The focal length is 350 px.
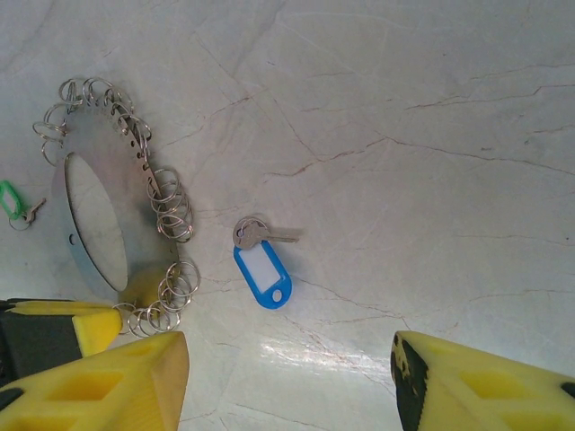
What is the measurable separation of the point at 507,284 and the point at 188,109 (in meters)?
0.196

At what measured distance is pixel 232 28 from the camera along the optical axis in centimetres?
20.2

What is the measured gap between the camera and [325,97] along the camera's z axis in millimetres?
180

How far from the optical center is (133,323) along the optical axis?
0.258 metres

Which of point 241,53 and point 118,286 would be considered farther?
point 118,286

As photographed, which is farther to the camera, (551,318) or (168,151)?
(168,151)

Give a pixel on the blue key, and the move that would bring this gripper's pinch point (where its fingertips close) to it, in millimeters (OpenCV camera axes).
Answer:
(260, 269), offset (-14, -6, 100)

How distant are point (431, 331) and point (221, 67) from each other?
7.17 inches

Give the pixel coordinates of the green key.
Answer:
[9, 199]

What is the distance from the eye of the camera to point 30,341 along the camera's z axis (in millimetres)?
198

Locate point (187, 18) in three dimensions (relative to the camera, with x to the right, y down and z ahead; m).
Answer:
(-0.059, -0.123, 0.216)

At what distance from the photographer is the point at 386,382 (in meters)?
0.176

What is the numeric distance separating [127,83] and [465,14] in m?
0.209

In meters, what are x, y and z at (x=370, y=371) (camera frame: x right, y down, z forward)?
(0.044, 0.079, 0.179)

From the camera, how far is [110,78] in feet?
0.823

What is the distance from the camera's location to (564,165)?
13.7 cm

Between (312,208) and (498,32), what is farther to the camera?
(312,208)

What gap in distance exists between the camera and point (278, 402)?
206 millimetres
